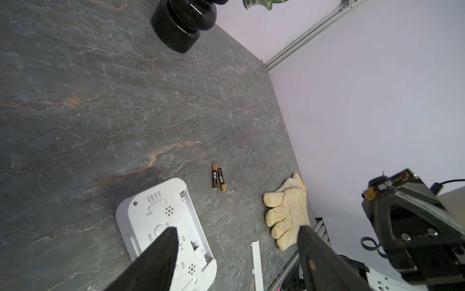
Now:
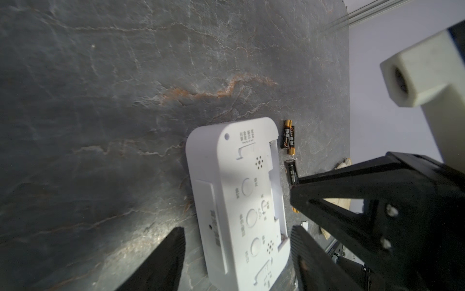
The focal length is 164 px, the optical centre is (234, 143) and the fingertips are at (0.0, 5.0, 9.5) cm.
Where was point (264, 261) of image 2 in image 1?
[186, 281]
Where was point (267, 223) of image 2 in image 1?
[184, 252]
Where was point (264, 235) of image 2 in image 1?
[183, 261]
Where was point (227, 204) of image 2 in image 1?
[141, 247]
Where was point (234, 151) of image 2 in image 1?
[143, 210]
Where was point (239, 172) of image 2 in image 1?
[150, 222]
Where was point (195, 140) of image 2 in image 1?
[119, 210]
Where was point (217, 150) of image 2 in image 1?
[128, 214]
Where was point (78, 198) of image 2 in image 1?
[33, 275]
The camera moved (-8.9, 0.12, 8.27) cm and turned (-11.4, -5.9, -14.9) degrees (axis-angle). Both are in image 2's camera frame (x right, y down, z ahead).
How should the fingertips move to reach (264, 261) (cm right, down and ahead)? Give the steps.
Match in image 1: (186, 281)
Lens distortion: small
Without the rotation = (186, 281) rotated by (11.4, 5.9, 14.9) degrees = (184, 218)
Shift in x = 184 - 264 = -80 px
Pixels from centre = 184 - 234 = -50 px
Depth = (focal length * move right - pixels from centre * move ahead) / shift = (164 * (-8.9) - (-50) * 8.27) / (-80) = (-1459.6 - (-413.5)) / (-80) = -1046.1 / (-80) = 13.1 cm
Right of the camera: about 2.4 cm
Down from the camera: about 8.9 cm
Offset = (right, down, depth) - fingertips = (2.4, 8.9, 13.1) - (0.0, 5.0, 9.5) = (2.4, 3.9, 3.6) cm
Between the fingers? no
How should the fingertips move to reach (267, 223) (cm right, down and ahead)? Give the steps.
Match in image 1: (184, 252)
Lens distortion: small
Without the rotation = (184, 252) rotated by (11.4, 5.9, 14.9) degrees = (186, 196)
Shift in x = 186 - 267 = -81 px
Pixels from centre = 186 - 234 = -48 px
Depth = (focal length * move right - pixels from centre * move ahead) / shift = (164 * (-8.9) - (-48) * 8.27) / (-81) = (-1459.6 - (-396.96)) / (-81) = -1062.64 / (-81) = 13.1 cm
Right of the camera: about 2.6 cm
Down from the camera: about 6.0 cm
Offset = (right, down, depth) - fingertips = (2.6, 6.0, 13.1) - (0.0, 5.0, 9.5) = (2.6, 1.0, 3.6) cm
Between the fingers? no
